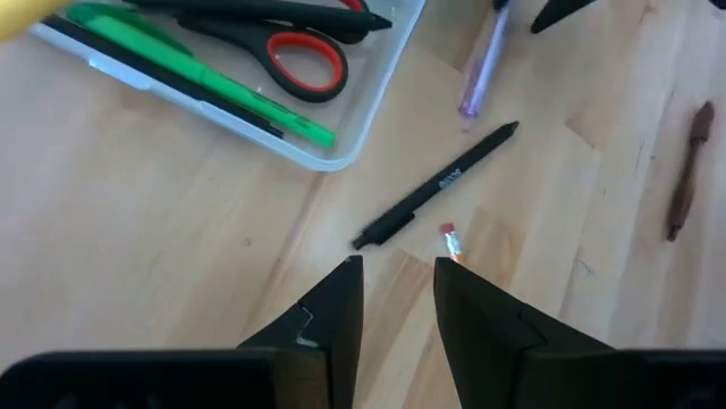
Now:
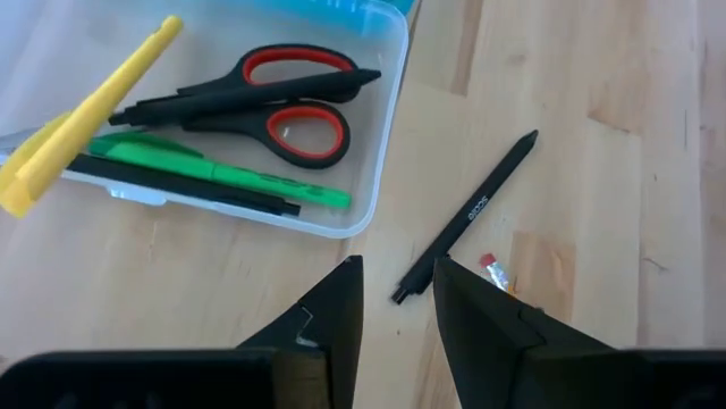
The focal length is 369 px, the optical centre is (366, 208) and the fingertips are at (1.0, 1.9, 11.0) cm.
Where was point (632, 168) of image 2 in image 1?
[588, 179]
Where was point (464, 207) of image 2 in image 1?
[437, 174]
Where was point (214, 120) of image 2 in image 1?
[213, 23]
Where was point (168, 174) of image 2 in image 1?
[152, 63]
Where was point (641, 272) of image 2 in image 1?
[573, 271]
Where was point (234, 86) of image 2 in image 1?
out of view
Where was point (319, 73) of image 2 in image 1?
[330, 6]
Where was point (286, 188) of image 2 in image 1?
[273, 111]
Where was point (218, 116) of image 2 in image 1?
[218, 19]
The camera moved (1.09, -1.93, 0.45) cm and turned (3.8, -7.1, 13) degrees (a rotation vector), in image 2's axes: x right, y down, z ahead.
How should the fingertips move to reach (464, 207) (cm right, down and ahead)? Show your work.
In image 1: (437, 174)
Lens distortion: small
Without the rotation = (437, 174) rotated by (-3.8, 7.1, -13) degrees = (478, 177)
Shift in y = 177 − 207 = -30 px
Pixels from centre = 177 − 208 = -31 px
Depth = (focal length × move down − pixels from centre × move ahead) / shift = (369 × (-1.93) − (-31) × 0.45) / (-30) = (-712.17 − (-13.95)) / (-30) = -698.22 / (-30) = 23.3 cm
Right of the camera = (x − centre x) × depth / focal length = (464 − 366) × 23.3 / 369 = 6.2 cm
Down from the camera = (y − centre y) × depth / focal length = (207 − 208) × 23.3 / 369 = -0.1 cm
Offset = (right, down, depth) − fingertips = (6.2, -0.1, 23.3) − (1.0, 1.9, 11.0) = (5.2, -2.0, 12.3) cm
Between the fingers? no
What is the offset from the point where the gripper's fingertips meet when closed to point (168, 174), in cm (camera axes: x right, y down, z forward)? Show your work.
In image 1: (152, 63)
Lens distortion: small
Without the rotation = (152, 63) rotated by (-3.8, 7.1, -13) degrees = (191, 141)
Shift in y = 141 − 174 = -33 px
Pixels from centre = 141 − 208 = -67 px
Depth = (focal length × move down − pixels from centre × move ahead) / shift = (369 × (-1.93) − (-67) × 0.45) / (-33) = (-712.17 − (-30.15)) / (-33) = -682.02 / (-33) = 20.7 cm
Right of the camera = (x − centre x) × depth / focal length = (168 − 366) × 20.7 / 369 = -11.1 cm
Down from the camera = (y − centre y) × depth / focal length = (174 − 208) × 20.7 / 369 = -1.9 cm
Offset = (right, down, depth) − fingertips = (-11.1, -1.9, 20.7) − (1.0, 1.9, 11.0) = (-12.1, -3.8, 9.7) cm
Between the fingers? no
